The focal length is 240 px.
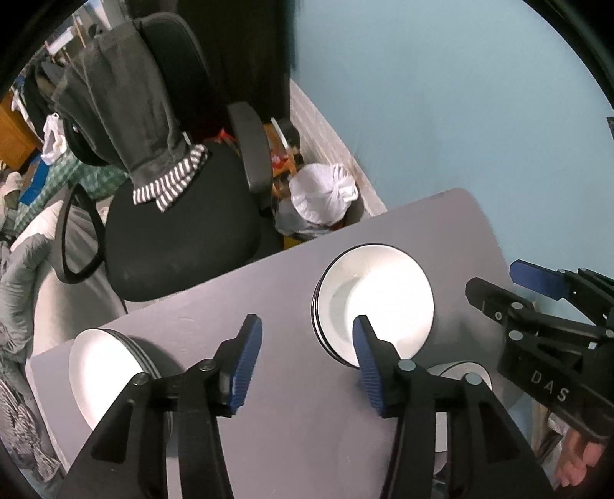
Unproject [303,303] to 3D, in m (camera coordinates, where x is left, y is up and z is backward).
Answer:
(0.003, -0.050, -0.257)

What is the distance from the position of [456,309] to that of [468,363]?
0.090 m

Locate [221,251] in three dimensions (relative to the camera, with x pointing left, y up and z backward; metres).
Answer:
(0.185, 0.016, -0.498)

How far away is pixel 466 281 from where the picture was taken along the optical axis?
268mm

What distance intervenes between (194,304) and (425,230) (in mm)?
306

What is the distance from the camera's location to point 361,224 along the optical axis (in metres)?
0.285

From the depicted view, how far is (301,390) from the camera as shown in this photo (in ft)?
0.757

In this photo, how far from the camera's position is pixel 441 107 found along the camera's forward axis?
0.272m

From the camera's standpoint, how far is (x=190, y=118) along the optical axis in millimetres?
484

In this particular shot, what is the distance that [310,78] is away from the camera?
610 millimetres

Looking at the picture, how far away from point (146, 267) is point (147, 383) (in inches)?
20.73

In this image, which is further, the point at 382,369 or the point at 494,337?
the point at 494,337

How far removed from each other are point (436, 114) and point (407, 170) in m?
0.159

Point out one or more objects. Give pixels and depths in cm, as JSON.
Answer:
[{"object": "stacked deep plates", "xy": [374, 303], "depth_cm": 23.8}]

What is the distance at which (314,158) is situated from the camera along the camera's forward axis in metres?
0.918

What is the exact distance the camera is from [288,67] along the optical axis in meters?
0.686

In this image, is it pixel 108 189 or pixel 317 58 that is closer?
pixel 317 58

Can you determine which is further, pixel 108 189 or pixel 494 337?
pixel 108 189
